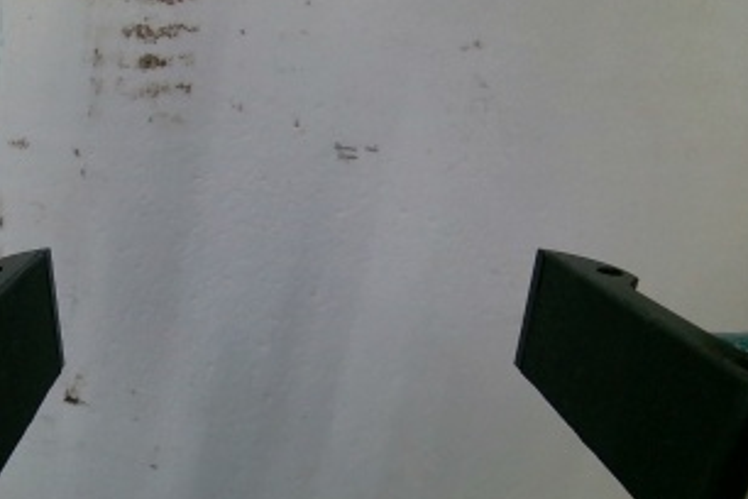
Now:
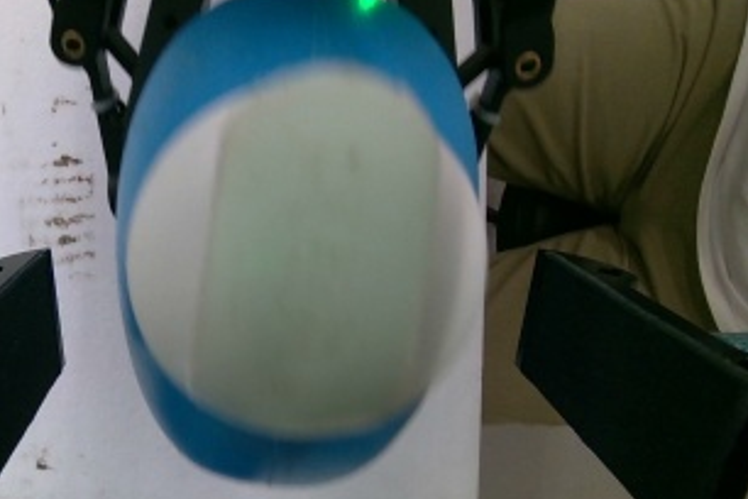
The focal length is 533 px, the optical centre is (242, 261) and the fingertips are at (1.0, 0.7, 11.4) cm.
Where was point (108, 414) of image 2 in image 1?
[179, 335]
